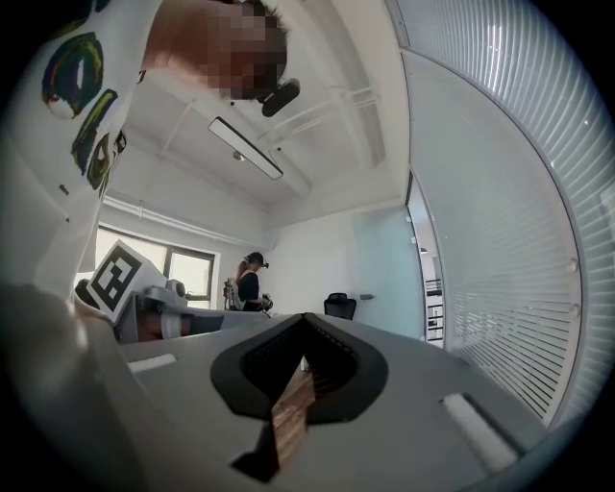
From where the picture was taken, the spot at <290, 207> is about 341 centimetres away.
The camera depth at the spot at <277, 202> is 368 centimetres.
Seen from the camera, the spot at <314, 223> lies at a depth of 289 centimetres.
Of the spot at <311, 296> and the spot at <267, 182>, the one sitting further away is the spot at <267, 182>.
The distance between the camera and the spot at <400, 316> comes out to 175 centimetres.
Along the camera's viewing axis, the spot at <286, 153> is 242 centimetres out.
